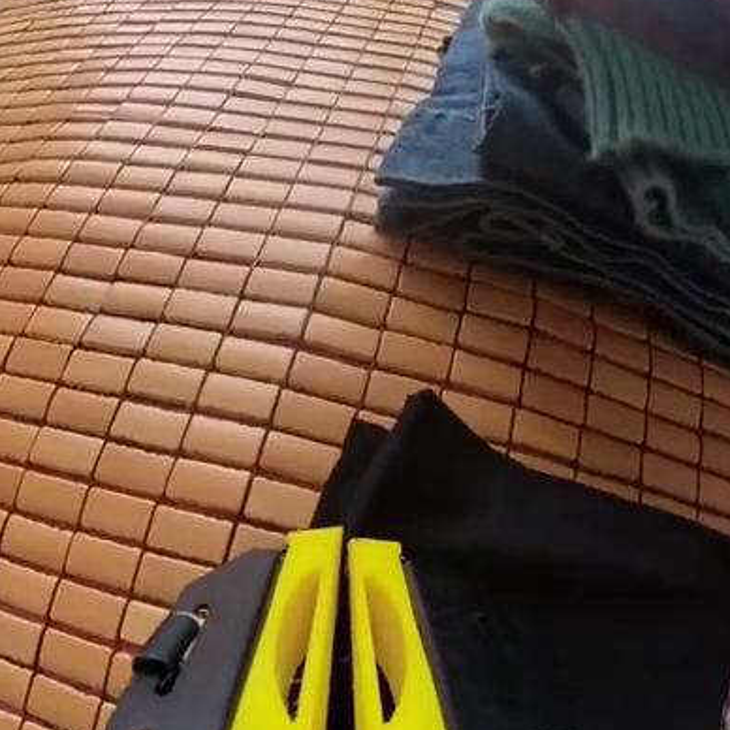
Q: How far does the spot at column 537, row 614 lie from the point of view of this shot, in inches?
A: 8.8
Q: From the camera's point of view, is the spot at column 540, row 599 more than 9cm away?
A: yes
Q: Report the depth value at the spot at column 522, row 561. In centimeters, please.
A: 22.3
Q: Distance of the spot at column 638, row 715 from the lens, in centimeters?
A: 20.2
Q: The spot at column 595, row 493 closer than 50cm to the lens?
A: yes
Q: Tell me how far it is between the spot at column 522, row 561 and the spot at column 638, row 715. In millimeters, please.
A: 105
